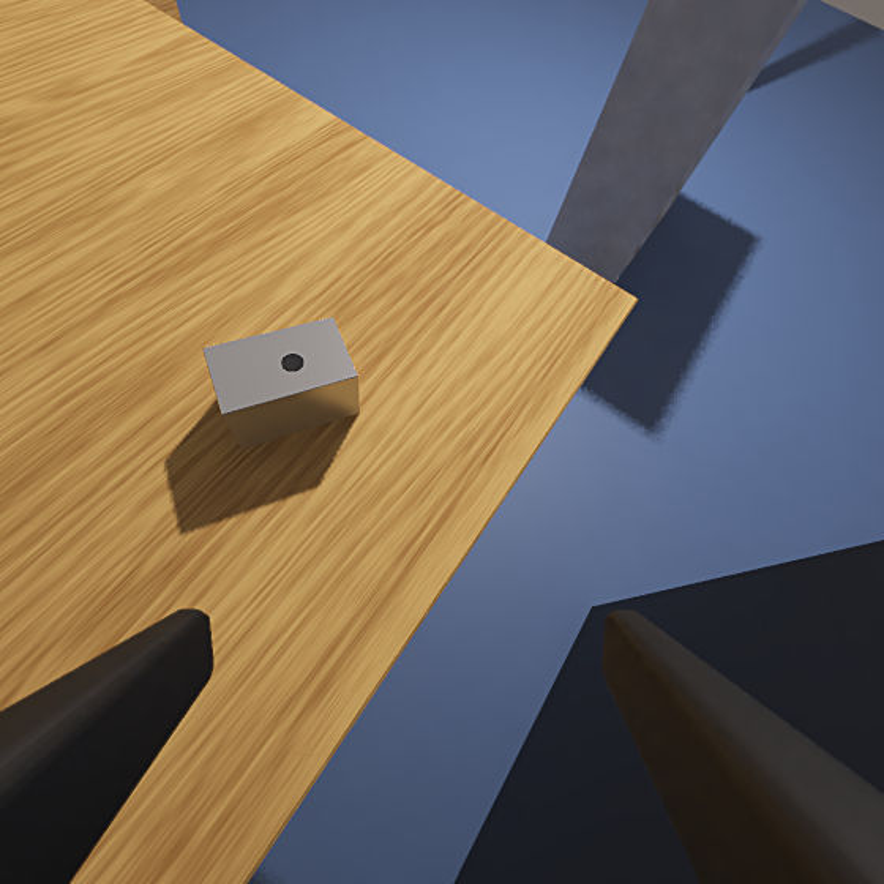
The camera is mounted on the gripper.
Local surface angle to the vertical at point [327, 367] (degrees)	90
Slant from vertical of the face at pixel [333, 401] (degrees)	0
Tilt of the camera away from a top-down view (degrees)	26
